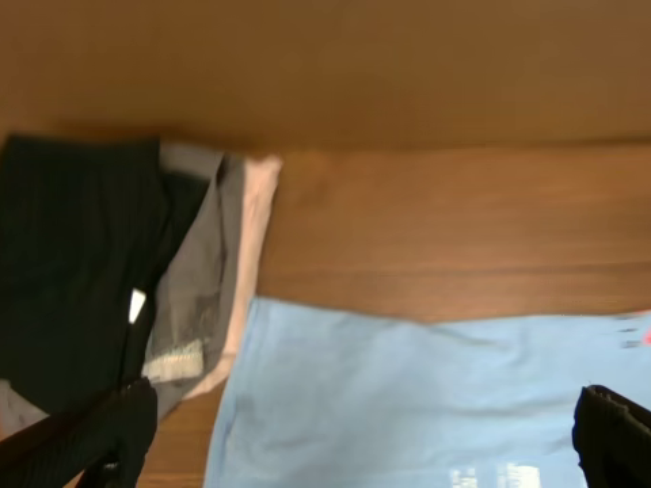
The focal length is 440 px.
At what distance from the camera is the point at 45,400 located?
0.40 metres

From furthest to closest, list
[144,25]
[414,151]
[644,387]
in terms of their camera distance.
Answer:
[414,151] > [644,387] > [144,25]

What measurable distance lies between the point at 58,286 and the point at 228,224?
0.15 meters

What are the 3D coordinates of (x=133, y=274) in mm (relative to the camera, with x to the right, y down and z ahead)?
(-165, 27, 399)

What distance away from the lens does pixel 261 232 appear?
0.51m

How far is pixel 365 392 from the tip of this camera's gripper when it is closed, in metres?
0.39

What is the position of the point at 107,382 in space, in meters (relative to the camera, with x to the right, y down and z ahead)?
(-0.185, 0.119, 0.393)

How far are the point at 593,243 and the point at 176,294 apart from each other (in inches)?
18.09

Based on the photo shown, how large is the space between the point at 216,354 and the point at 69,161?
0.750ft

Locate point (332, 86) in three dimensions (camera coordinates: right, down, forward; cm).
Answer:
(0.8, -16.2, 45.4)

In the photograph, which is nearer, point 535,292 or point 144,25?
point 144,25

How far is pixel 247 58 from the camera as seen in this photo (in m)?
0.42

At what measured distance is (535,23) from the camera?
1.193 ft

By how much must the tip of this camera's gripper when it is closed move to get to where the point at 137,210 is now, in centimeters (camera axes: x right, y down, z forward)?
(-17.3, -6.3, 31.0)

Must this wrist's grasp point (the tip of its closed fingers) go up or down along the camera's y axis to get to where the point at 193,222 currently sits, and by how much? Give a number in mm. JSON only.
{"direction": "up", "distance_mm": 54}

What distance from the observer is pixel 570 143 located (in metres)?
0.54

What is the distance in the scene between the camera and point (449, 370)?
1.523ft

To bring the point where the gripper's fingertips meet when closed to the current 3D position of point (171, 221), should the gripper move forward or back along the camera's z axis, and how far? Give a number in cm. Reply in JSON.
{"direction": "forward", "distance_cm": 32.0}

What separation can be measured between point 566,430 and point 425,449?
0.15 m

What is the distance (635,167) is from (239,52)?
1.603ft

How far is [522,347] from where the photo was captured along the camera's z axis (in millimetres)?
463

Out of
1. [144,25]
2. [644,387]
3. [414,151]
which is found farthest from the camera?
[414,151]

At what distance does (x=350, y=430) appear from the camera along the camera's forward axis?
455 mm

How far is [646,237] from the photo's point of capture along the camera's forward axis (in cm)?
48.8

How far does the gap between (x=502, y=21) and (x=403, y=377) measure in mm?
357

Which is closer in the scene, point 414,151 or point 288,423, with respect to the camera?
point 288,423

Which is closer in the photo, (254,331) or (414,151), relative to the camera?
(254,331)
